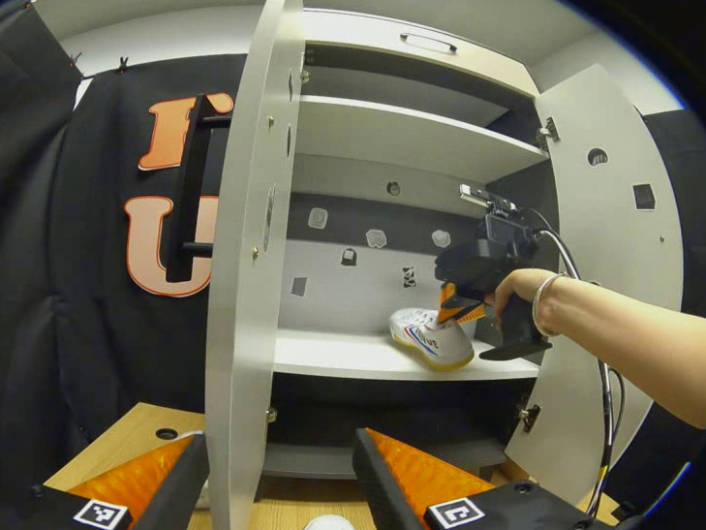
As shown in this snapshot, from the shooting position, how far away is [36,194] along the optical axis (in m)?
0.52

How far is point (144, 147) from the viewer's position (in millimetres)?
735

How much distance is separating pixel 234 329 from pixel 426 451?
52.6cm

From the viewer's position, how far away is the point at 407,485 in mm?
88

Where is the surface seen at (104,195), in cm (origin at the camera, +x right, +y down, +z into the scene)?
(-73.4, -27.3, 70.2)

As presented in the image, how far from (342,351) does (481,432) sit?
0.39 meters

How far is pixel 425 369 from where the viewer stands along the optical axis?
45.4cm

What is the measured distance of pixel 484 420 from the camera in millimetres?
585

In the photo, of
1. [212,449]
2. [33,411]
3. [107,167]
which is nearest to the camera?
[212,449]

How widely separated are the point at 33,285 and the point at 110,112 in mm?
704

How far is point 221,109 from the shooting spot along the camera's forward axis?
2.577 ft

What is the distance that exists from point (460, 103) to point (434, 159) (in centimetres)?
18.7

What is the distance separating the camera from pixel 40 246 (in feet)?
1.79

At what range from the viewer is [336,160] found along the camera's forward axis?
73.8 cm

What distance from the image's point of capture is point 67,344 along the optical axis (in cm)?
61.4

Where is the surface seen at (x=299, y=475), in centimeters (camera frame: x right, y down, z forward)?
(-6.2, 37.0, 37.5)

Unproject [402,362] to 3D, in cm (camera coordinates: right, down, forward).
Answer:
(8.7, 17.7, 48.2)

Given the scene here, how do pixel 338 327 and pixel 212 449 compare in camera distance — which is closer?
pixel 212 449

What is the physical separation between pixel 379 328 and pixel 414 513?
0.67m

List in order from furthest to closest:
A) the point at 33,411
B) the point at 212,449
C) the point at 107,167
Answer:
the point at 107,167 > the point at 33,411 > the point at 212,449

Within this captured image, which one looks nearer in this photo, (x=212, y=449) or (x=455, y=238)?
(x=212, y=449)

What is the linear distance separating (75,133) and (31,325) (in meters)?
0.73

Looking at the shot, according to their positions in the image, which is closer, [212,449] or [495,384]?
[212,449]
